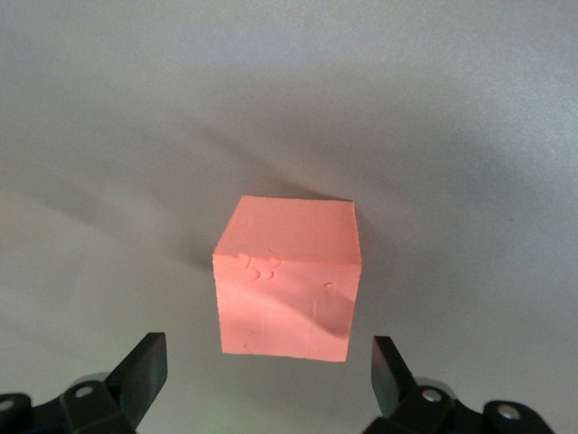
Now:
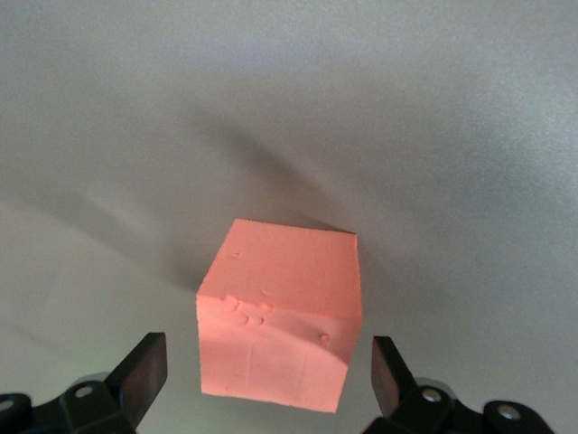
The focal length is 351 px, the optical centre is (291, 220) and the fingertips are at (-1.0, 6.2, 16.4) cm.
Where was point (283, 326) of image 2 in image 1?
[291, 278]
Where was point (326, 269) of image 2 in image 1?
[327, 230]
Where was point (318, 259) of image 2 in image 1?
[319, 222]
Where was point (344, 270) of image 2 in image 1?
[344, 230]
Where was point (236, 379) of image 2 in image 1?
[252, 335]
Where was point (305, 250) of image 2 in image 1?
[307, 216]
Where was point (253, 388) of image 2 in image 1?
[269, 343]
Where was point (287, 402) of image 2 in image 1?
[301, 355]
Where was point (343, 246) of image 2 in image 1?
[342, 211]
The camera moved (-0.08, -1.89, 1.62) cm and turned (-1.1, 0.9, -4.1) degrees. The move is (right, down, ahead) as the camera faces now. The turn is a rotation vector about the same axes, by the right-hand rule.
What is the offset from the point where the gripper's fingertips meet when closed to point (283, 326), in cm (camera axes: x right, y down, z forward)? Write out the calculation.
Same point in image 1: (291, 278)
Lens distortion: small
Without the rotation = (291, 278) rotated by (1.1, -0.9, 4.1) degrees = (282, 271)
Disparity in y = 271 - 326 = -55 px
Pixels from centre = 271 - 220 = 51 px
Depth = (focal length * move down - pixels from centre * move ahead) / disparity = (351 * (-1.89) - 51 * 1.62) / (-55) = (-663.39 - 82.62) / (-55) = -746.01 / (-55) = 13.6 cm
Right of the camera = (x - centre x) * depth / focal length = (283 - 291) * 13.6 / 351 = -0.3 cm
Down from the camera = (y - centre y) * depth / focal length = (326 - 220) * 13.6 / 351 = 4.1 cm
From the fingertips = (right, down, depth) - fingertips = (-0.3, 4.1, 13.6) - (-1.0, 6.2, 16.4) = (0.7, -2.1, -2.8) cm
Would closing now pinch that exact spot? no
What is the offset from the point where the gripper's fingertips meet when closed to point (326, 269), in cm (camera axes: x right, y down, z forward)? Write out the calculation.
Same point in image 1: (327, 230)
Lens distortion: small
Without the rotation = (327, 230) rotated by (1.1, -0.9, 4.1) degrees = (321, 226)
Disparity in y = 226 - 269 = -43 px
Pixels from centre = 226 - 220 = 6 px
Depth = (focal length * move down - pixels from centre * move ahead) / disparity = (351 * (-1.89) - 6 * 1.62) / (-43) = (-663.39 - 9.72) / (-43) = -673.11 / (-43) = 15.7 cm
Right of the camera = (x - centre x) * depth / focal length = (326 - 291) * 15.7 / 351 = 1.6 cm
Down from the camera = (y - centre y) * depth / focal length = (269 - 220) * 15.7 / 351 = 2.2 cm
From the fingertips = (right, down, depth) - fingertips = (1.6, 2.2, 15.7) - (-1.0, 6.2, 16.4) = (2.6, -4.0, -0.7) cm
Would closing now pinch that exact spot? no
